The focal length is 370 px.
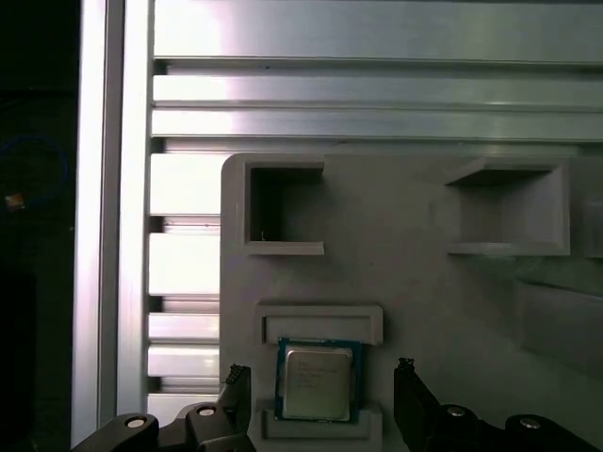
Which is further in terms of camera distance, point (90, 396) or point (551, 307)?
point (90, 396)

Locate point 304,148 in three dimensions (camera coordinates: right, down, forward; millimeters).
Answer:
(1, -42, 189)

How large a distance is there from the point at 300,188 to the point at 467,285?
93 mm

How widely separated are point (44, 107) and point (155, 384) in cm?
117.6

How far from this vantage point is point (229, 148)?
0.190 metres

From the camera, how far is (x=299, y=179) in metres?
0.170

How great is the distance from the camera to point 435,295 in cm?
17.8

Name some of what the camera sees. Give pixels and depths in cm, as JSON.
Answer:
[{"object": "small square silvery cpu", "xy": [319, 381], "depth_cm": 16.3}]

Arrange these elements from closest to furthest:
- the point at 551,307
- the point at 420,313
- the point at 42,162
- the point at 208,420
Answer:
the point at 208,420 → the point at 551,307 → the point at 420,313 → the point at 42,162

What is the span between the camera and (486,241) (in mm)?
179

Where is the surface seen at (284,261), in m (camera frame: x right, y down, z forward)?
(-0.009, 0.015, 0.178)

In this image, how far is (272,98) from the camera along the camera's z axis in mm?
189

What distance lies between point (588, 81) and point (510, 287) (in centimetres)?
11.5

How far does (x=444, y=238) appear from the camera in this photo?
179 mm

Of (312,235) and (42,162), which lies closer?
(312,235)

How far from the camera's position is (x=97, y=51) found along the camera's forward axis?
0.188 m

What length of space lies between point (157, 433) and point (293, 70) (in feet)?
0.551

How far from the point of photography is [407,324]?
0.178 m
